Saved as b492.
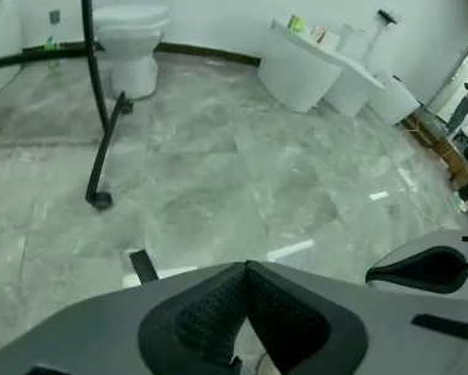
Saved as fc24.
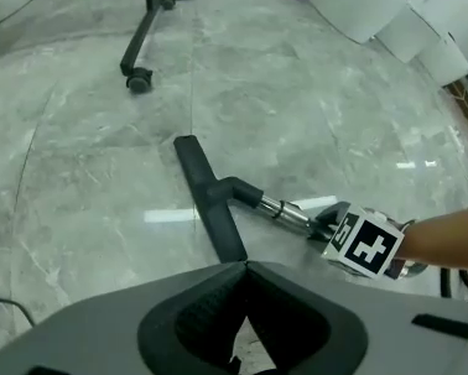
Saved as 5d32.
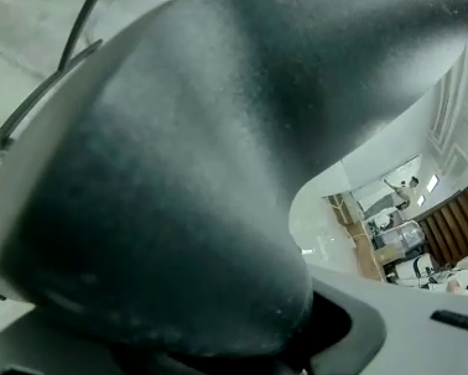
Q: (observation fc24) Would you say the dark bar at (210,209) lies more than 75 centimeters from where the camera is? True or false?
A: false
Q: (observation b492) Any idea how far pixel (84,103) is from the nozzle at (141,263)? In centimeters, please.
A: 90.0
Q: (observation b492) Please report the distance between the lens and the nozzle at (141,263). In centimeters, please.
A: 46.8
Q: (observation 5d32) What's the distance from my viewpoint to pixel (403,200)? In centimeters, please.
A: 318.6
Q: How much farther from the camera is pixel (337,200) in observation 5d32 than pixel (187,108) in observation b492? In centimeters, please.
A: 215.3
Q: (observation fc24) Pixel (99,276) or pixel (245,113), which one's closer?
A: pixel (99,276)
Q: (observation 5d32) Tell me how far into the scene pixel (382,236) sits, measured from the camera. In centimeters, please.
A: 335.3
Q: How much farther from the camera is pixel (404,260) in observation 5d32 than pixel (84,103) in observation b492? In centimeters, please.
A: 215.0
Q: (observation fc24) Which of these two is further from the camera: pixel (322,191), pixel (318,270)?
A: pixel (322,191)
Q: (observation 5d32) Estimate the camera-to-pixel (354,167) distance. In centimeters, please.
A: 330.0
